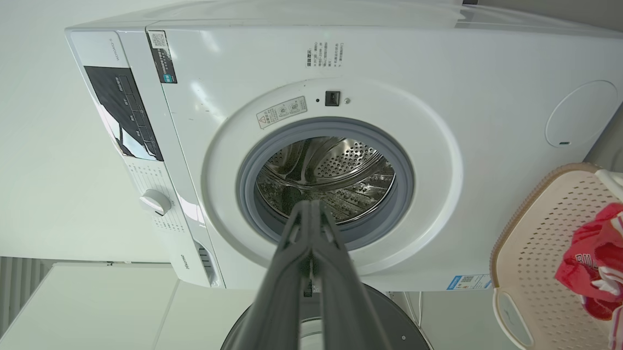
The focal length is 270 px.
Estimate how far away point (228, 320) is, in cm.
118.2
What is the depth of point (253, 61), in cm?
35.5
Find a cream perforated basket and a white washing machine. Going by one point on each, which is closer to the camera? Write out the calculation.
Cream perforated basket: at (539, 310), depth ≈ 47.2 cm
White washing machine: at (400, 110), depth ≈ 41.7 cm
Depths: 41.7 < 47.2
Answer: white washing machine
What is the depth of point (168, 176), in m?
0.48
